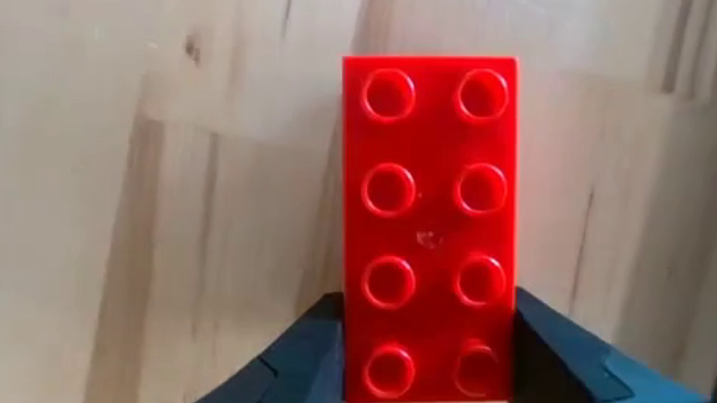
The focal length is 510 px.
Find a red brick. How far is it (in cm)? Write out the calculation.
Position in the image: (427, 225)
Opposite edges: (430, 57), (430, 402)
Size in the image = 402 - 57 = 345 px
Real size ≈ 6.1 cm
Depth = focal length * real size / size in the image = 510 * 6.1 / 345 = 9.0 cm
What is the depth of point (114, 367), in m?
0.122
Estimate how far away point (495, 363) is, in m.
0.089
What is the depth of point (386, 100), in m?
0.088
